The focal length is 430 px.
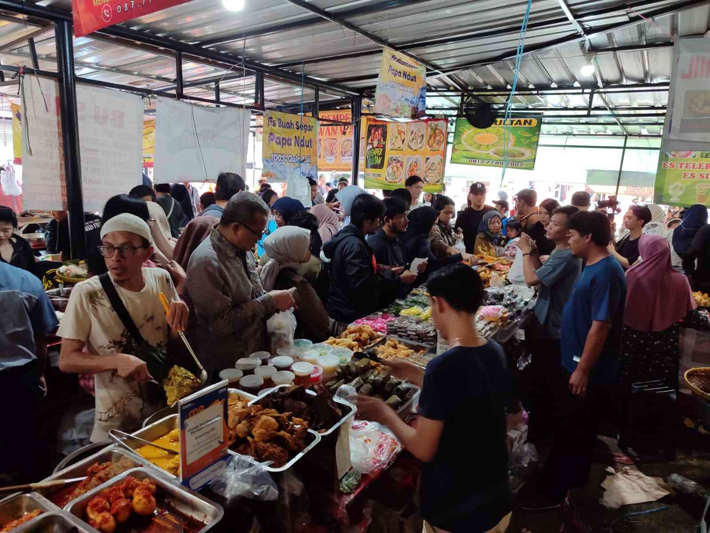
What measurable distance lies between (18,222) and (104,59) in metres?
3.63

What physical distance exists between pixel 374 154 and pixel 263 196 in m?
2.32

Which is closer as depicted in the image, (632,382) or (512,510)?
(512,510)

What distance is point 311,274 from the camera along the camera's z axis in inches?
147

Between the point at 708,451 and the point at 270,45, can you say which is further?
the point at 270,45

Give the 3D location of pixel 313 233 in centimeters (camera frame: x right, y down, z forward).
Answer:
(-51, -40, 532)

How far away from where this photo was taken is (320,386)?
202 cm

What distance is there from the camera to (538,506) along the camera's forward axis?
135 inches

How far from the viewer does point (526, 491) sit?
359cm

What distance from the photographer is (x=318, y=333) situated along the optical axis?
11.4ft

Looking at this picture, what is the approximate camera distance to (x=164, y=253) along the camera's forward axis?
3.91m

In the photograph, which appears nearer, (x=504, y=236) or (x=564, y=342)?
(x=564, y=342)

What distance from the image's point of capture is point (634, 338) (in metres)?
4.58

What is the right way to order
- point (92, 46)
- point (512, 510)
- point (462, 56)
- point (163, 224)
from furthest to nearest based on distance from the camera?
1. point (462, 56)
2. point (92, 46)
3. point (163, 224)
4. point (512, 510)

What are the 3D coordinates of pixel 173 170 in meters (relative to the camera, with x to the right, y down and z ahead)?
(-2.31, -1.22, 5.49)

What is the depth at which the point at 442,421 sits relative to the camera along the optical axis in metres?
1.64

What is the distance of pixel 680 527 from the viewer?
3297mm

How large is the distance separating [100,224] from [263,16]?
314 centimetres

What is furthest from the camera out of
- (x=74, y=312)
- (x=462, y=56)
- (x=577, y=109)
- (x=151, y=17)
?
(x=577, y=109)

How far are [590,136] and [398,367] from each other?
1605 centimetres

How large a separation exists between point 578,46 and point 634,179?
10.4 metres

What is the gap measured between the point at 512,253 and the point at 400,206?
3.05m

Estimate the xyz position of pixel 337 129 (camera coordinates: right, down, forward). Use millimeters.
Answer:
(-392, -3140, 9883)
